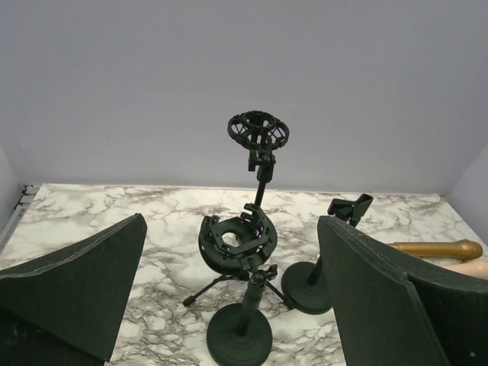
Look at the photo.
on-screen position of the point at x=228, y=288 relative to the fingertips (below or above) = below
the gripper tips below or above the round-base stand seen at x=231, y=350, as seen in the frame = above
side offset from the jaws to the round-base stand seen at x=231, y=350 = 17 mm left
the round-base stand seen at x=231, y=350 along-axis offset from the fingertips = 20 mm
